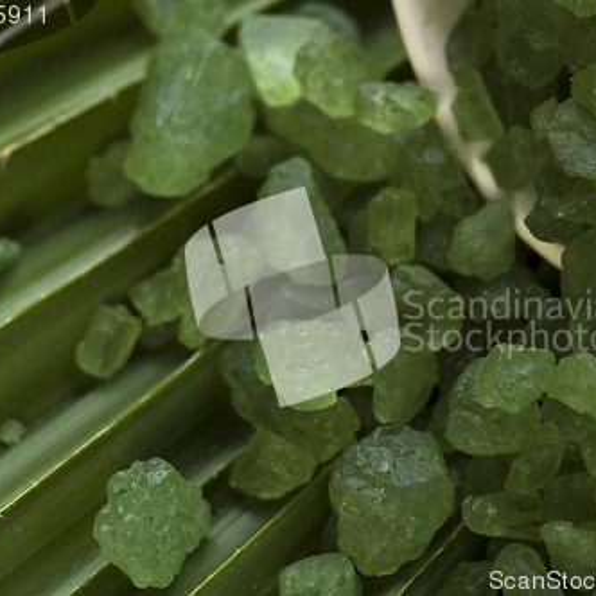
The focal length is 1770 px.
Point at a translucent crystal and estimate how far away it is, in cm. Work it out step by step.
Location: (189, 113)
Endpoints: (158, 194), (216, 38)
Span in the image = √((216 - 158)² + (194 - 38)²) = 166 px
Actual span ≈ 1.2 cm
Distance = focal length · actual span / span in the image = 1770 · 1.2 / 166 = 12.8 cm
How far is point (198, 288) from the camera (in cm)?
12.4
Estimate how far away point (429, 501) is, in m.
0.117
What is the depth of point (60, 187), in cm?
13.0
